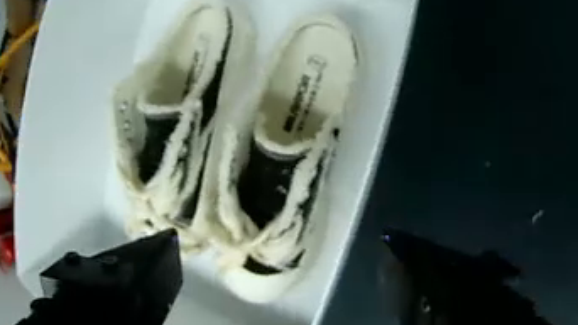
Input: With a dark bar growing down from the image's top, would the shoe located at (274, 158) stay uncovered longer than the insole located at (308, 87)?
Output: yes
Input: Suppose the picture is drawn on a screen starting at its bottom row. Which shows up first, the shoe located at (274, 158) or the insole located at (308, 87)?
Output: the shoe
